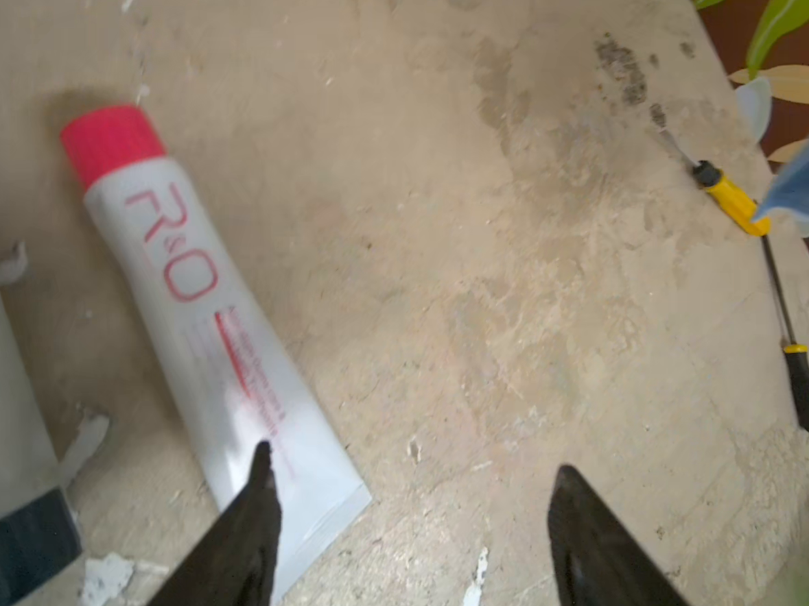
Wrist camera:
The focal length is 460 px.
Question: How much does the wrist need to advance for the fingertips to be even with the white toothpaste tube @ (241, 394)? I need it in cm. Tell me briefly.
Answer: 6cm.

Question: Operator question: is the white toothpaste tube @ (241, 394) to the gripper's left in this view? (Y/N)
Answer: Y

